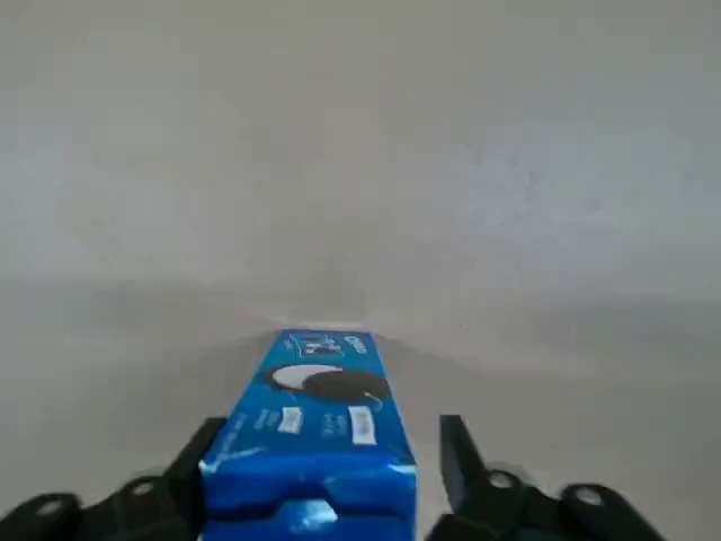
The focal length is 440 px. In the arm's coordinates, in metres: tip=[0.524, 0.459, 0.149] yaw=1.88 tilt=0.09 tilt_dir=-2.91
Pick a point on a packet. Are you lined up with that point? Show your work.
Packet: at (317, 440)
Where the gripper would land: (338, 425)
Offset right in the image ≈ -0.006 m
Offset up in the image ≈ 0.003 m
Image right, in the arm's axes = (cos(yaw), sin(yaw)) = (cos(1.88), sin(1.88)) = (-0.304, 0.953)
Image up, in the arm's axes = (-sin(yaw), cos(yaw)) = (-0.953, -0.304)
Move = offset right × image right + offset up × image up = -0.006 × (-0.304, 0.953) + 0.003 × (-0.953, -0.304) = (-0.001, -0.007) m
Goal = tip + move = (0.524, 0.459) + (-0.001, -0.007) = (0.523, 0.452) m
Length of the move = √((-0.001)² + (-0.007)²) = 0.007 m
Lined up (within 0.02 m)? 0.007 < 0.02, so yes
